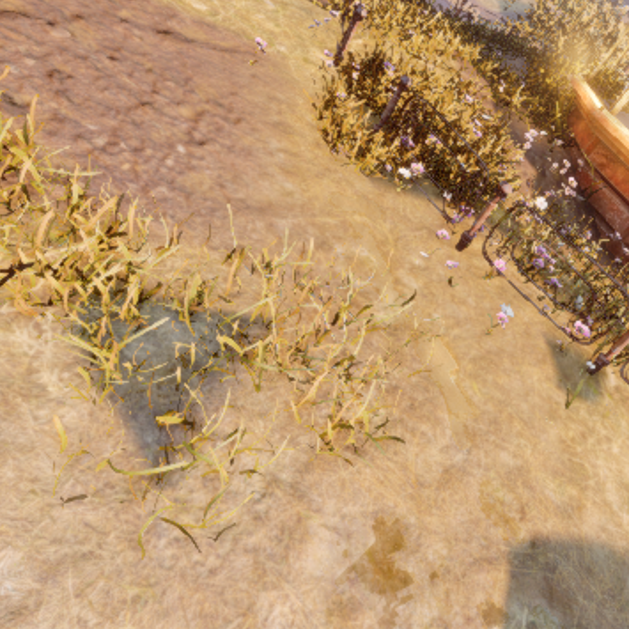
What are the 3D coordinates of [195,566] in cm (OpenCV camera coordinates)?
(-54, 122, 299)

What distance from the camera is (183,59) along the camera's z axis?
6480 mm

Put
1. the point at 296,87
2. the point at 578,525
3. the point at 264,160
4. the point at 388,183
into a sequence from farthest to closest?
the point at 296,87 > the point at 388,183 > the point at 264,160 > the point at 578,525

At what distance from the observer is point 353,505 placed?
140 inches

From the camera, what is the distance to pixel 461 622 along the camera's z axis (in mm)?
3350

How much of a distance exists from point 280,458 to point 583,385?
359 centimetres

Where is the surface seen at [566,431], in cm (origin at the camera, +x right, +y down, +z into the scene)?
(234, 108, 497)

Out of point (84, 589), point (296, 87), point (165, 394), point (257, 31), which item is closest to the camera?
point (84, 589)

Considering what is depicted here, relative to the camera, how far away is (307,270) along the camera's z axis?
4968 mm

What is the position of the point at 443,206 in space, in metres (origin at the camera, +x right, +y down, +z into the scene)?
(1.54, -1.27, 6.42)

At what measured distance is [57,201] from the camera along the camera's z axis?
406cm

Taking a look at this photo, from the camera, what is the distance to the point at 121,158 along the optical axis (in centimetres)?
495

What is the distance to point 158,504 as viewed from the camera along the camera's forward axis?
314 centimetres

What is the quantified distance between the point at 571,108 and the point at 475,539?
11.1 metres

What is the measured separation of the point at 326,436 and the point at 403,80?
470 cm

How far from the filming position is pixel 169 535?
3049 mm

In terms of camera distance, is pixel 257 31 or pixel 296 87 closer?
pixel 296 87

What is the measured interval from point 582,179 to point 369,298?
24.5 feet

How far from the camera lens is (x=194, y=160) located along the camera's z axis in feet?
17.7

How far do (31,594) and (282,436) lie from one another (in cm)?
143

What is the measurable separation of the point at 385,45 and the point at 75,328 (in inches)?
316

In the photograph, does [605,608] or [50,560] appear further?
[605,608]

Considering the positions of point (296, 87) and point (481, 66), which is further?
point (481, 66)
